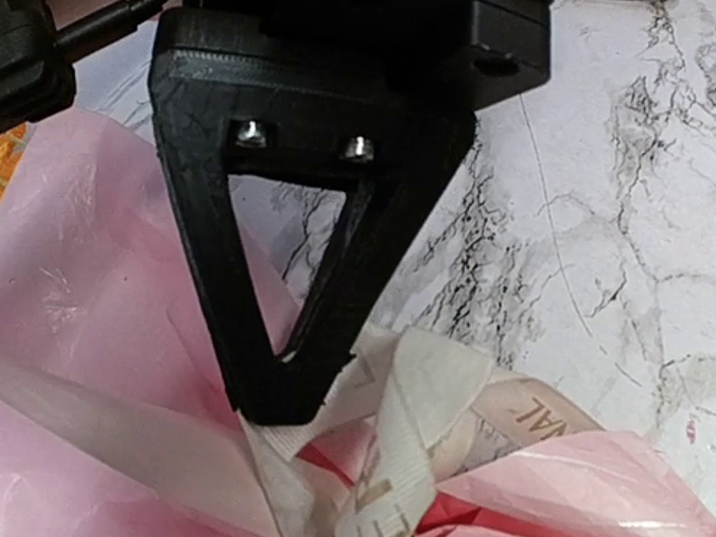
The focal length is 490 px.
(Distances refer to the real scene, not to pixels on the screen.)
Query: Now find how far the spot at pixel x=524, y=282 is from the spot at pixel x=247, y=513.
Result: As the crow flies, the spot at pixel x=247, y=513 to the spot at pixel x=524, y=282 is 15.2 cm.
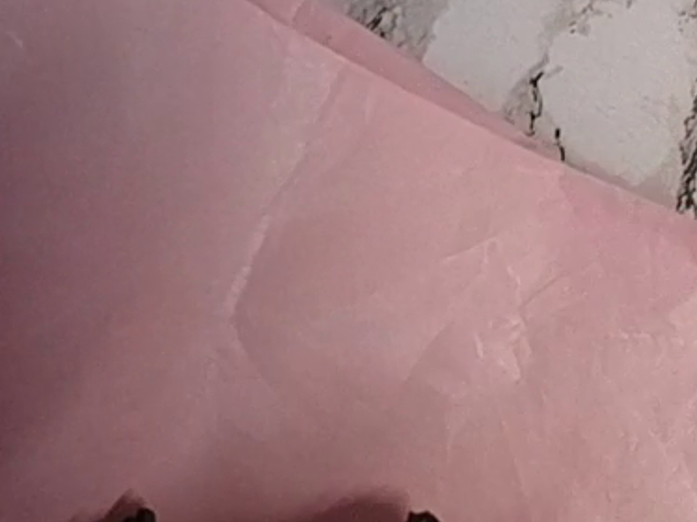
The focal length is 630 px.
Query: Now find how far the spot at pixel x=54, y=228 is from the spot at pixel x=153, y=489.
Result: As the crow flies, the spot at pixel x=153, y=489 to the spot at pixel x=54, y=228 is 4.9 cm.
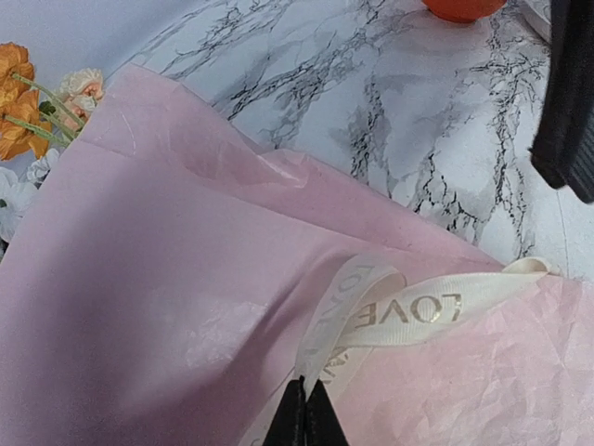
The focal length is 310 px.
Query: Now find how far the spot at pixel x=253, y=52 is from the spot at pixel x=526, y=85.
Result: As the crow flies, the spot at pixel x=526, y=85 to the spot at pixel x=253, y=52 is 24.5 cm.
